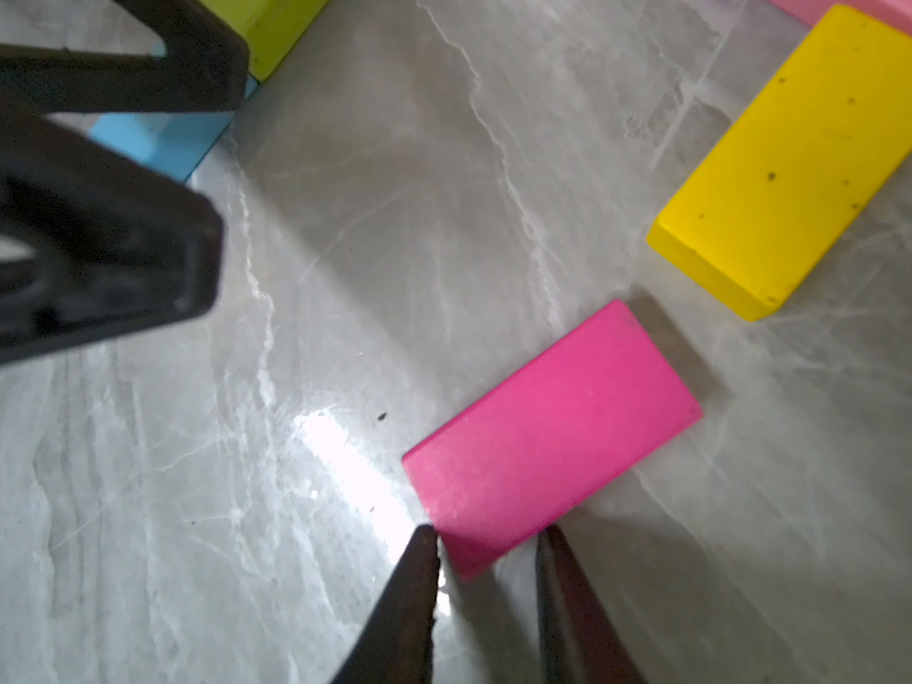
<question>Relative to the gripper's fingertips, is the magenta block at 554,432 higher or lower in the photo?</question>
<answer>Higher.</answer>
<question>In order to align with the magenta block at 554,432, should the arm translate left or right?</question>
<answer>Right.</answer>
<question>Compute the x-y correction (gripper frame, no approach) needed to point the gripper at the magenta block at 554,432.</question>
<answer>1.4 cm to the right, 2.7 cm up.</answer>
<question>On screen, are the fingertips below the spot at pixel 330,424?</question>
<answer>Yes.</answer>
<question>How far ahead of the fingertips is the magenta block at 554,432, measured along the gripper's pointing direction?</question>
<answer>Roughly 0.6 cm.</answer>
